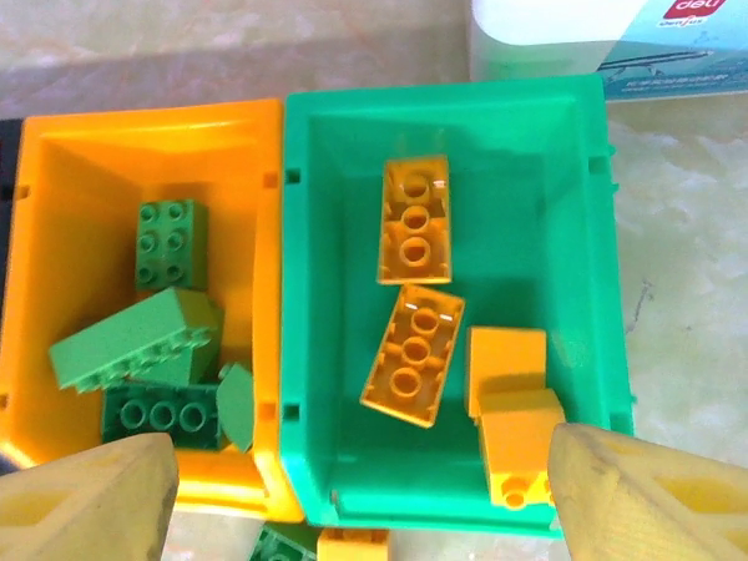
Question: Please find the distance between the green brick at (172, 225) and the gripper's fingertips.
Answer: 20.0 cm.

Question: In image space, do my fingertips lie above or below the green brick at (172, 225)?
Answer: Below.

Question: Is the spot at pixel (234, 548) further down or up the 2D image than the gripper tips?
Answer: Down.

